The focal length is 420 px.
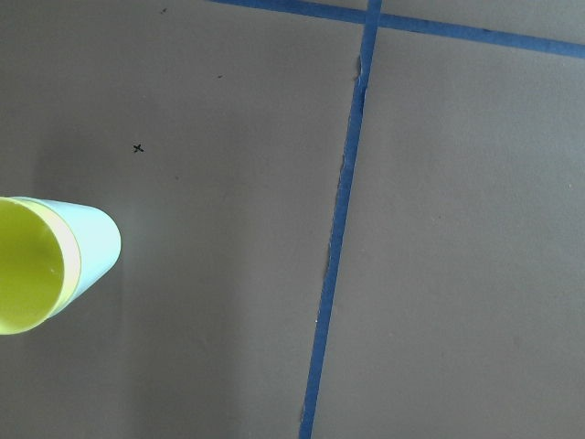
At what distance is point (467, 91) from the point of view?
1.085ft

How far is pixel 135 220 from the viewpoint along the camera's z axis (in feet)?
1.10

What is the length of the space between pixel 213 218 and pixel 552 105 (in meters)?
0.28

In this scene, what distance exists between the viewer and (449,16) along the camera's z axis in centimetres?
32.6

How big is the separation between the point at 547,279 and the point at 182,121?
0.32 meters

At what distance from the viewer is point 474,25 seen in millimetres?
327

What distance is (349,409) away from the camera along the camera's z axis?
351mm

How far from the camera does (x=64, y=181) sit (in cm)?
33.4

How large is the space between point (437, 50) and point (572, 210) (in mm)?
168

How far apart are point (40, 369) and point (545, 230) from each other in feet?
1.40

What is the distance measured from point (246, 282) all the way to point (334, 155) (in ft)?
0.40

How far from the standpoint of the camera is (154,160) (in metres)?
0.33

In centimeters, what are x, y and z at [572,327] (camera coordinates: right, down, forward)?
(23.0, 9.0, 34.7)

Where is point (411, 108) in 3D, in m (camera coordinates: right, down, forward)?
(0.093, -0.086, 0.332)

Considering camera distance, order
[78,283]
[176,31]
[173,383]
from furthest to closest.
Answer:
[173,383]
[176,31]
[78,283]

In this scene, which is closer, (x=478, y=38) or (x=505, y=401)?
(x=478, y=38)

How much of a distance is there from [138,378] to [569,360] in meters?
0.36

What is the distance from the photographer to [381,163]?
33.5 centimetres

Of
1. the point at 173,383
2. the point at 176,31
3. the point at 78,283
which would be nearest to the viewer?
the point at 78,283

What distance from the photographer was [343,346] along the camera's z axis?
347mm

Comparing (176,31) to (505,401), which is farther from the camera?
(505,401)

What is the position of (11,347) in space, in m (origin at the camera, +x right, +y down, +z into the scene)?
(-0.231, 0.106, 0.344)

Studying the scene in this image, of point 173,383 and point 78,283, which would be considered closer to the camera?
point 78,283
